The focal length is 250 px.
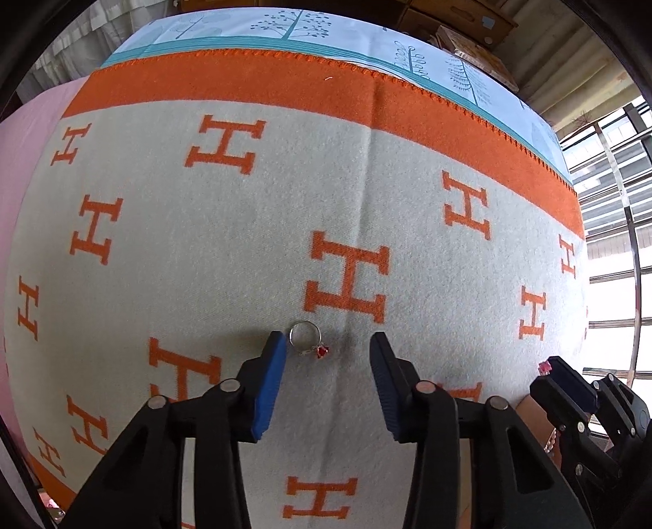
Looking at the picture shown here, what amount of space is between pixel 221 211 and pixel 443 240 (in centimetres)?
13.8

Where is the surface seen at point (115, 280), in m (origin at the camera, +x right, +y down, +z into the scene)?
(-0.128, 0.008, 0.113)

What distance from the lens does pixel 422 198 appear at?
0.509ft

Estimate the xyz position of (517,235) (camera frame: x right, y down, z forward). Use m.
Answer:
(0.164, -0.027, 0.170)

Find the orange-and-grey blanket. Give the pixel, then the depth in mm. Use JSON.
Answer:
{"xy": [203, 253], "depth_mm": 126}

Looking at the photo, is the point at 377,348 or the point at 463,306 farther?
the point at 463,306

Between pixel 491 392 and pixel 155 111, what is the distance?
0.336m

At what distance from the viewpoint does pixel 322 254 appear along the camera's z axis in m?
0.137

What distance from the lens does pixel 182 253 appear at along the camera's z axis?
12.4 cm

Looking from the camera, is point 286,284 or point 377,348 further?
point 286,284

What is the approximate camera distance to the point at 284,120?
0.485ft

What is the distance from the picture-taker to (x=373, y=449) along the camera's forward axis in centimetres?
12.3

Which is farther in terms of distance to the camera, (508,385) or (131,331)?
(508,385)

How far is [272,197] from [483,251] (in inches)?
5.89

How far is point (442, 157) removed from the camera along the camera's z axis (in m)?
0.166

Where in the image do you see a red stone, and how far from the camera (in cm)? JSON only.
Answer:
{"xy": [322, 352], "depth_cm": 12.5}

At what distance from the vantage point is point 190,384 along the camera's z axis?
4.43 inches

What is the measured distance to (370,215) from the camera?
0.479ft

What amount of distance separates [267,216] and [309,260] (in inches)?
1.34
